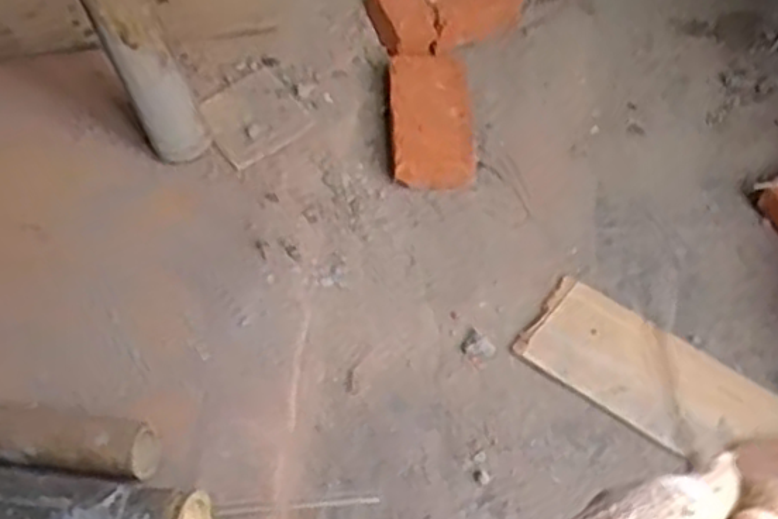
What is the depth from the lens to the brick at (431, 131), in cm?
121.7
